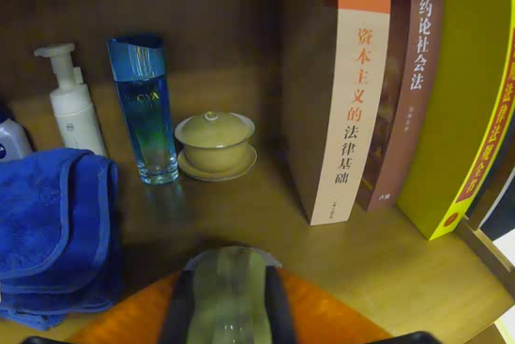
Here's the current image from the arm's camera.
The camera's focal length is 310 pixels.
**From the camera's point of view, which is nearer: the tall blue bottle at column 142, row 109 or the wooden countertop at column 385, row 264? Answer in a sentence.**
Of the tall blue bottle at column 142, row 109 and the wooden countertop at column 385, row 264, the shallower in depth is the wooden countertop.

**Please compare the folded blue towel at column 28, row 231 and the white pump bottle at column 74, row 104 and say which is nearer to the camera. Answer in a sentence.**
In the depth comparison of the folded blue towel at column 28, row 231 and the white pump bottle at column 74, row 104, the closer one is the folded blue towel.

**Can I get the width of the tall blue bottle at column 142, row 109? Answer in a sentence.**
For the tall blue bottle at column 142, row 109, the width is 4.8 cm.

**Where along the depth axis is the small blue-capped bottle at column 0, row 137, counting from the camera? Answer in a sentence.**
The z-distance from the camera to the small blue-capped bottle at column 0, row 137 is 28.1 cm.

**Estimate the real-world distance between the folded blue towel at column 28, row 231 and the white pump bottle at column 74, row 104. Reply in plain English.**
Straight-line distance, the folded blue towel at column 28, row 231 to the white pump bottle at column 74, row 104: 16.3 cm.

